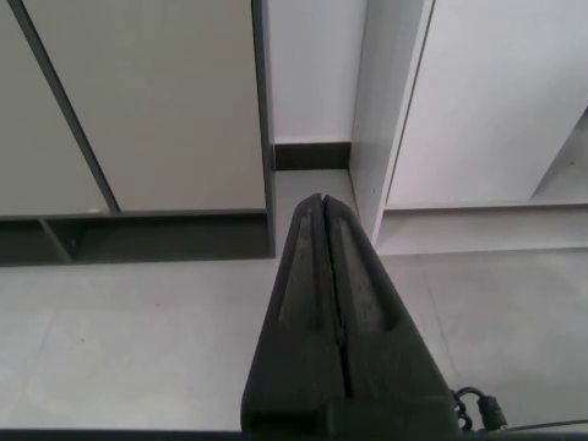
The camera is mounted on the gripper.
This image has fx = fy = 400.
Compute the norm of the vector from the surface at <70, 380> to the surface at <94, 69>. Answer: Approximately 17.2 inches
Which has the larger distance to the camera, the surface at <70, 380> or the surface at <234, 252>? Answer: The surface at <234, 252>
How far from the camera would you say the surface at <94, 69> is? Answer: Approximately 17.6 inches
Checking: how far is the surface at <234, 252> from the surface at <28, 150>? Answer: Approximately 13.4 inches
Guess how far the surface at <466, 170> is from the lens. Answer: Approximately 22.9 inches
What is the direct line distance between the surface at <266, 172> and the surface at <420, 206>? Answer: Approximately 9.8 inches
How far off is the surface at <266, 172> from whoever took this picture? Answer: Approximately 22.5 inches
